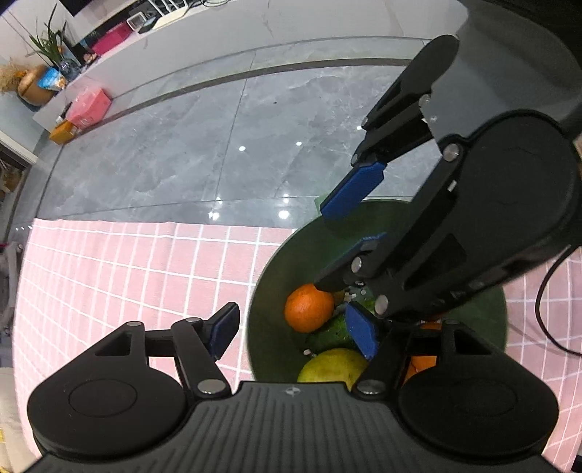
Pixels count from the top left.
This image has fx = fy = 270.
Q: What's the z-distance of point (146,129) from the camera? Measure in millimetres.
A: Estimated at 1073 mm.
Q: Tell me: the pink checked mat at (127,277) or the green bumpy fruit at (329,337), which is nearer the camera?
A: The green bumpy fruit, by the look of it.
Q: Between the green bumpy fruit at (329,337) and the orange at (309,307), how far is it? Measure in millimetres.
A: roughly 30 mm
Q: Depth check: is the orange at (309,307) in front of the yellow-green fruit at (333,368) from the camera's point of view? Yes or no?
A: No.
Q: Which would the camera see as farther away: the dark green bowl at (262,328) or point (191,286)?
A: I think point (191,286).
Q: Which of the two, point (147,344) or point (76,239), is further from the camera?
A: Point (76,239) is the more distant one.
